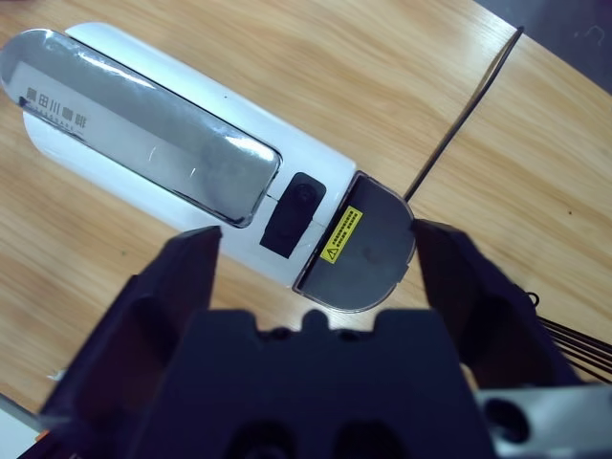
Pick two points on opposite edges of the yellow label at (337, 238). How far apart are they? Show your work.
Real size ≈ 4.4 cm
Edge pixels: (326, 260), (355, 209)
Apparent size = √((355 - 326)² + (260 - 209)²) = 59 px
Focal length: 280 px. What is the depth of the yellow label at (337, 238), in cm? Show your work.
Distance from the camera = focal length × real size / apparent size = 280 × 4.4 / 59 = 20.9 cm
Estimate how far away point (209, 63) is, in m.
0.368
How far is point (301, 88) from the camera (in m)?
0.373
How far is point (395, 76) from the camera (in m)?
0.374
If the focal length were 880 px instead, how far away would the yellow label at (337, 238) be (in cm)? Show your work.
Distance from the camera = focal length × real size / apparent size = 880 × 4.4 / 59 = 65.6 cm
